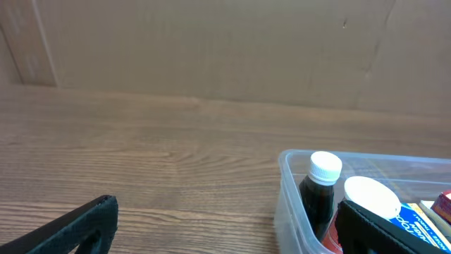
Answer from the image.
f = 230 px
**Question:** How far do I shift left or right to line up with the bottle at [318, 182] in metres? No need to be exact.
**Answer:** Right by 0.09 m.

**Question:** Sideways adjustment for the container at [416, 176] in metres? No need to be exact.
**Answer:** Right by 0.23 m.

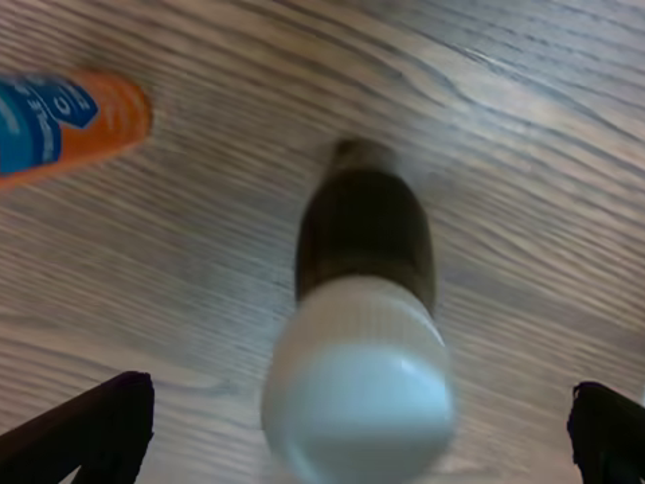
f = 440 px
**Question:** How far do I shift left or right to line up with the bottle at [19, 127] in metres? No need to be exact.
**Answer:** Left by 0.08 m.

